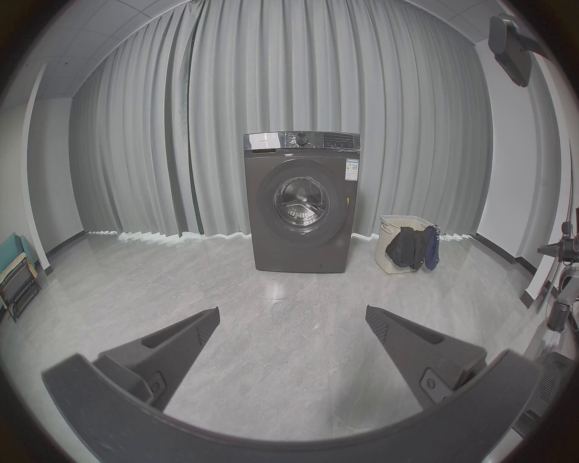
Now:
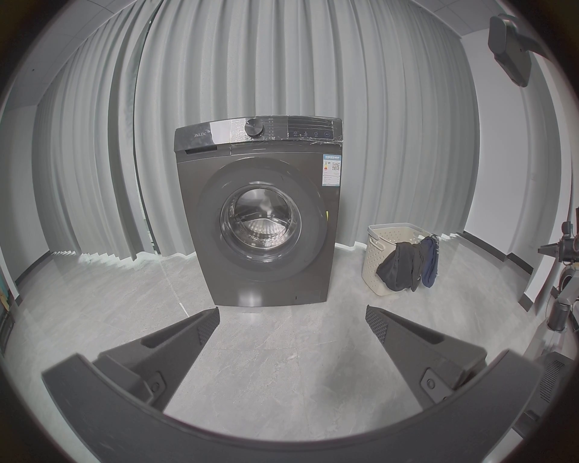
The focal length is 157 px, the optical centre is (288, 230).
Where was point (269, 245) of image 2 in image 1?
[304, 223]
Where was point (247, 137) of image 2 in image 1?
[296, 145]
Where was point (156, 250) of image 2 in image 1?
[200, 230]
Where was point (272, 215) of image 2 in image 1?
[307, 202]
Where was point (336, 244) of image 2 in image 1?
[355, 233]
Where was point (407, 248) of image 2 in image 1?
[409, 232]
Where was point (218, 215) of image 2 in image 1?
[271, 198]
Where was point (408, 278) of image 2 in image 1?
[411, 257]
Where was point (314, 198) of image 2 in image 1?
[338, 188]
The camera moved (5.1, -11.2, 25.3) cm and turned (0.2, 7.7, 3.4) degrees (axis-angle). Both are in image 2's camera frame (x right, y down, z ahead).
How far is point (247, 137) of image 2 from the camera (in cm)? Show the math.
In image 1: (296, 145)
Lens distortion: too large to triangulate
Depth ≈ 44.4 cm
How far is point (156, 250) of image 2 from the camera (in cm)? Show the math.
In image 1: (200, 230)
Lens distortion: too large to triangulate
Depth ≈ 114.7 cm
